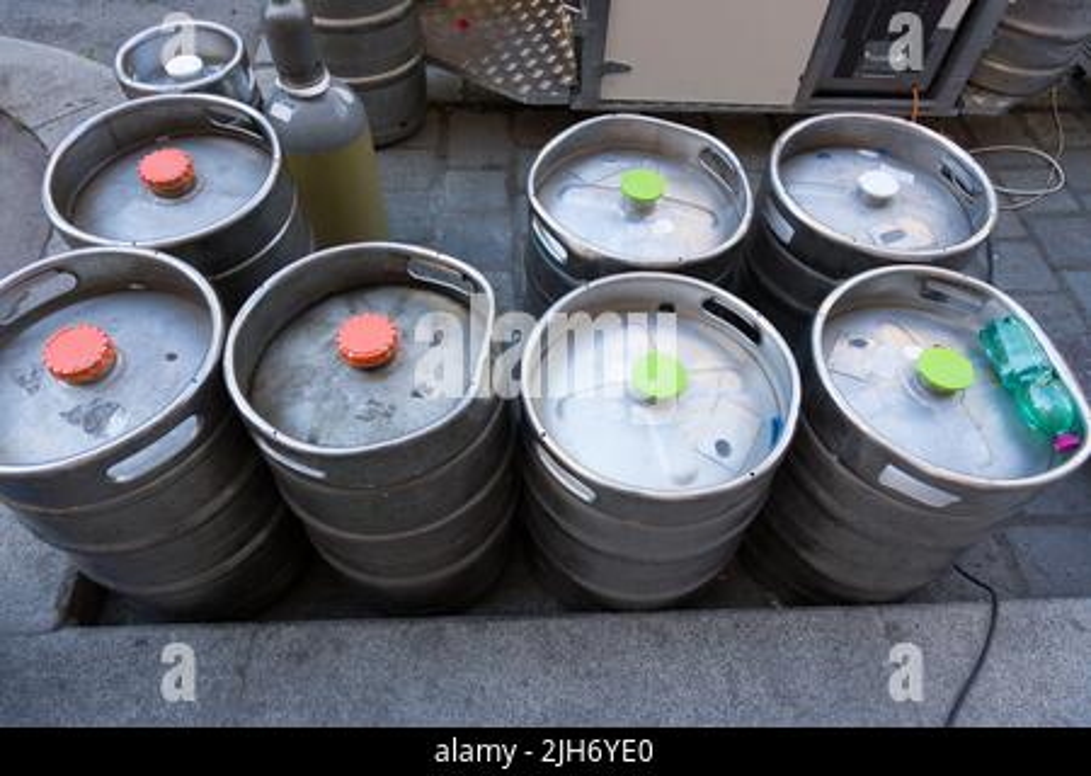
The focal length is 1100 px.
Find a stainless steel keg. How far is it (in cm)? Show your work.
Location: (381, 418)
Edge pixels: (323, 253), (449, 607)
Span in pixels = √((449 − 323)² + (607 − 253)²) = 376 px
Physical span ≈ 53.2 cm
Depth = focal length × physical span / span in pixels = 1100 × 53.2 / 376 = 155.6 cm
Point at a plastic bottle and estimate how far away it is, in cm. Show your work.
Location: (1034, 381)
Edge pixels: (992, 321), (1075, 447)
Span in pixels = √((1075 − 992)² + (447 − 321)²) = 151 px
Physical span ≈ 21.2 cm
Depth = focal length × physical span / span in pixels = 1100 × 21.2 / 151 = 154.4 cm
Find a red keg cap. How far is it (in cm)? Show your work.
Location: (81, 355)
Edge pixels: (42, 357), (115, 350)
Span in pixels = √((115 − 42)² + (357 − 350)²) = 73 px
Physical span ≈ 9.8 cm
Depth = focal length × physical span / span in pixels = 1100 × 9.8 / 73 = 147.7 cm
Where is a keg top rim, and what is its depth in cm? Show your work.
Location: (675, 379)
Edge pixels: (522, 379), (798, 379)
Span in pixels = 798 − 522 = 276 px
Physical span ≈ 38.8 cm
Depth = focal length × physical span / span in pixels = 1100 × 38.8 / 276 = 154.6 cm
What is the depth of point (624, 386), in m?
1.550
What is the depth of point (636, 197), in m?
1.684
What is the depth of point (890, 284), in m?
1.639
